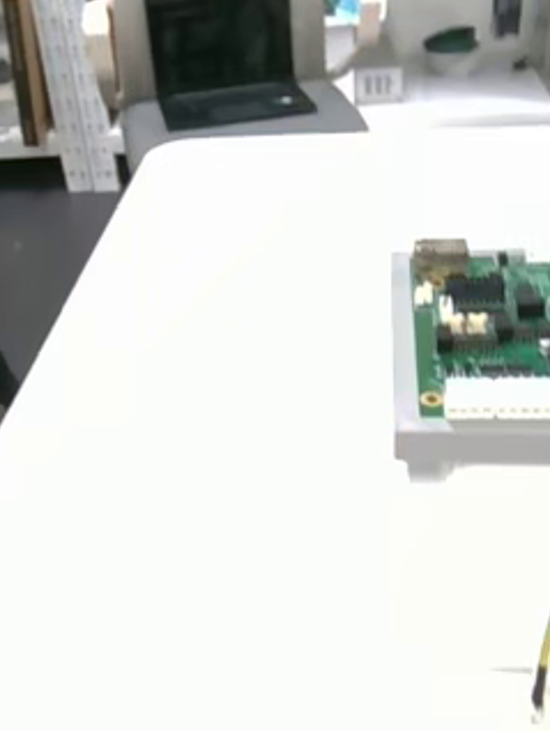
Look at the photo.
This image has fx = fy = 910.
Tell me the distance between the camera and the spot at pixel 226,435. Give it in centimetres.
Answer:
62.3 cm, roughly.
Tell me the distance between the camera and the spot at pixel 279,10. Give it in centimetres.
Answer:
196.0 cm, roughly.
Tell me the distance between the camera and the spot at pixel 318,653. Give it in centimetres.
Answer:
45.6 cm, roughly.
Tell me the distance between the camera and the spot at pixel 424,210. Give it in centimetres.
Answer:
91.6 cm, roughly.
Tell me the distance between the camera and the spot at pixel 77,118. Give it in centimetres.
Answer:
266.3 cm, roughly.
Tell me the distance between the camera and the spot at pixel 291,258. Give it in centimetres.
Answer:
84.2 cm, roughly.
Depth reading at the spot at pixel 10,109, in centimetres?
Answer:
Approximately 275.9 cm.
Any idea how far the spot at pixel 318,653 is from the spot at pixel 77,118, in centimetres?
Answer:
Around 243.5 cm, point to point.
